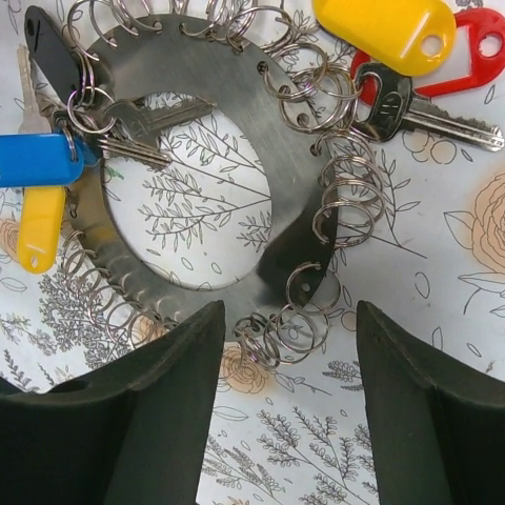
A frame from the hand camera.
Q: If the robot's leftward approach in the camera view was meant to end in line with the yellow tag located at x=43, y=200, which error did it make, overshot or stopped short?
A: stopped short
Q: Towing the red tag located at x=483, y=21 and the yellow tag located at x=43, y=200 away from the lens together, is the yellow tag located at x=43, y=200 the trailing one?
A: no
Q: After a quarter turn clockwise of the image, which of the red tag located at x=483, y=21 or the blue tag located at x=36, y=158 lies closer to the right edge?
A: the red tag
Q: If the blue tag located at x=36, y=158 started tipping sideways toward the silver key located at x=143, y=125, which side of the blue tag located at x=36, y=158, left or right as the camera sees it, would need a brace?
A: right
Q: Which image direction, right or left, takes a centred tool away from the blue tag located at x=36, y=158?
A: right
Q: Shove the yellow tag located at x=43, y=200 away from the red tag located at x=483, y=21: does it go left or right in this picture?
A: left
